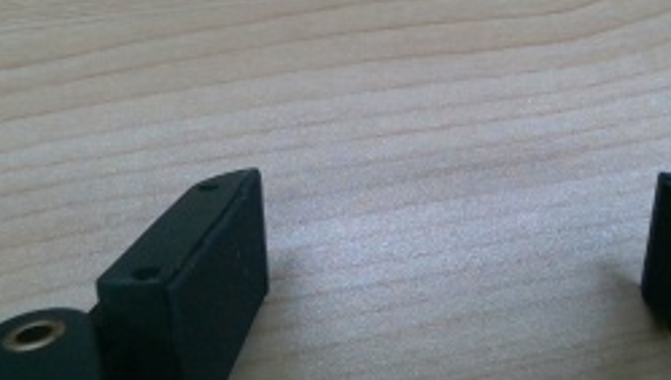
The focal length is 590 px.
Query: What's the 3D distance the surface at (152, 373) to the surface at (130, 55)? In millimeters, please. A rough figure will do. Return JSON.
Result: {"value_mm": 91}
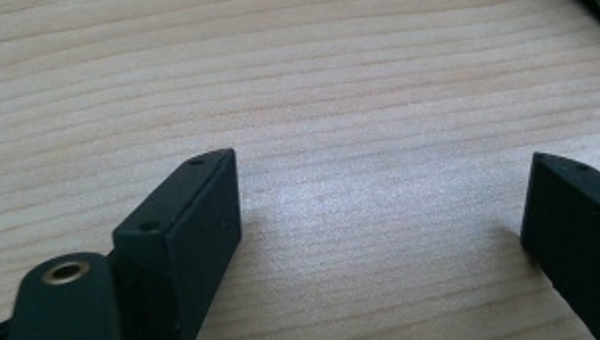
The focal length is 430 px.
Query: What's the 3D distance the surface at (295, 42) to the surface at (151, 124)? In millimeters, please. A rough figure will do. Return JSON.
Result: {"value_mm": 50}
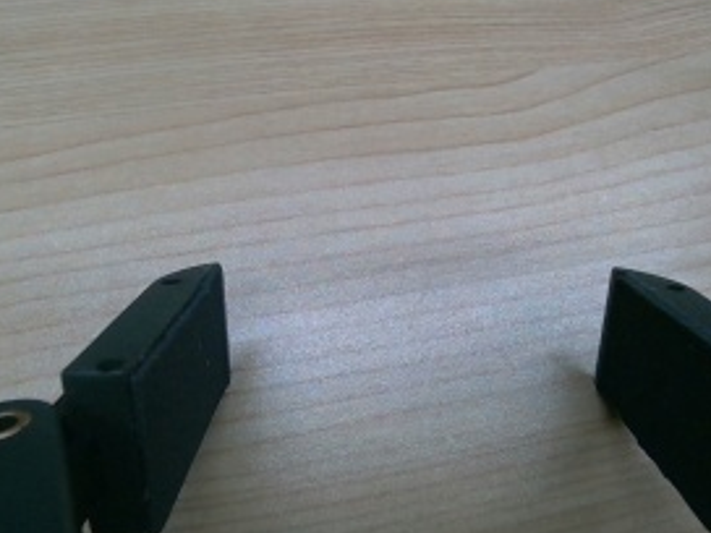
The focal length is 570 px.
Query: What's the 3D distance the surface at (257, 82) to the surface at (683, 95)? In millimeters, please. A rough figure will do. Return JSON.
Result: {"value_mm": 108}
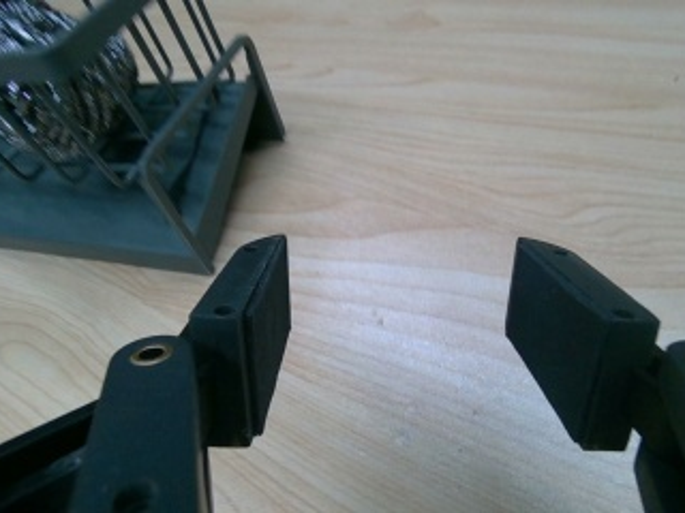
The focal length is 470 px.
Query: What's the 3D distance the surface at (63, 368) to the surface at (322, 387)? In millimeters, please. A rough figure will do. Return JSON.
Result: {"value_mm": 112}
